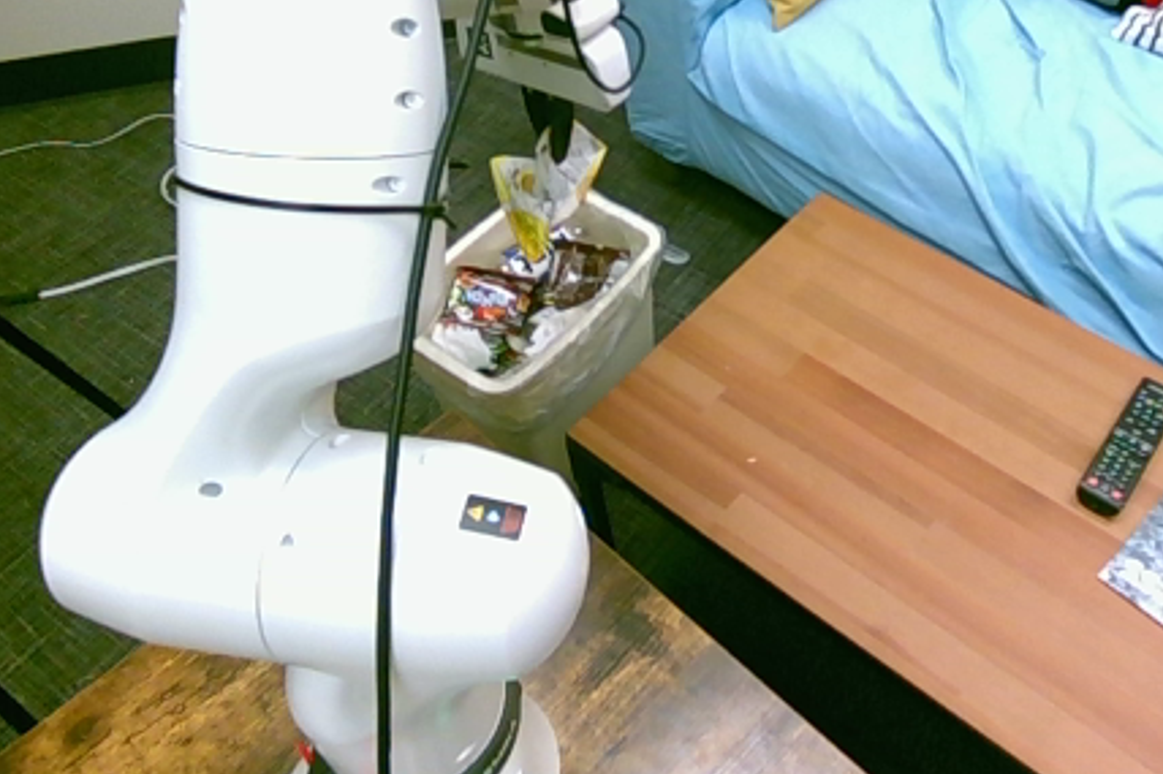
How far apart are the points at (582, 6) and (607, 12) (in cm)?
2.3
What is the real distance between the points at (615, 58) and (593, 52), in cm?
2.7
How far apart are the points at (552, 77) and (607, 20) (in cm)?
8.9
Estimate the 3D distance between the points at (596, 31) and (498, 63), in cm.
14.7
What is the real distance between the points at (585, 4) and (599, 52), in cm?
4.8
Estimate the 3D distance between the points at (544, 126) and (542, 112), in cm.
1.7
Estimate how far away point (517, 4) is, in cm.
89.2
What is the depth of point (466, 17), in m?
0.899
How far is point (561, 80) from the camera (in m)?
1.045
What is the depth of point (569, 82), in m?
1.040
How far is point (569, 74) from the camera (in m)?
1.033
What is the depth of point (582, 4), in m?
0.999
